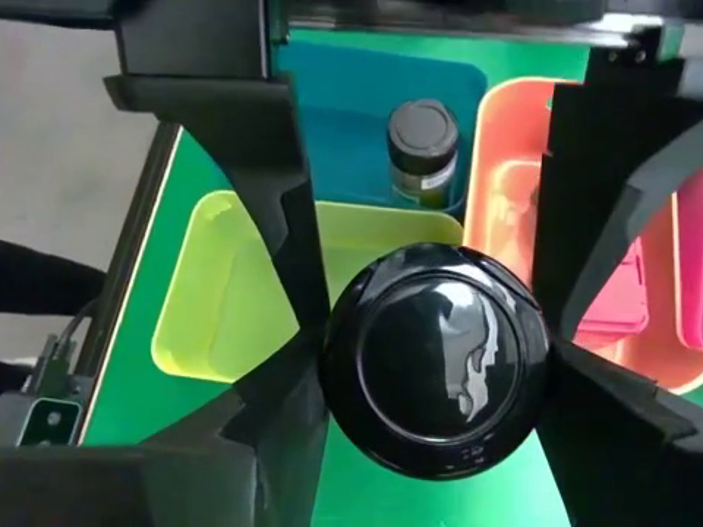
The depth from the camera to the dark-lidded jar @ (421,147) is 28 cm.
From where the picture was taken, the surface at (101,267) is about 138 cm away.
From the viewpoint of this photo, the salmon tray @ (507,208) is 38 cm away.
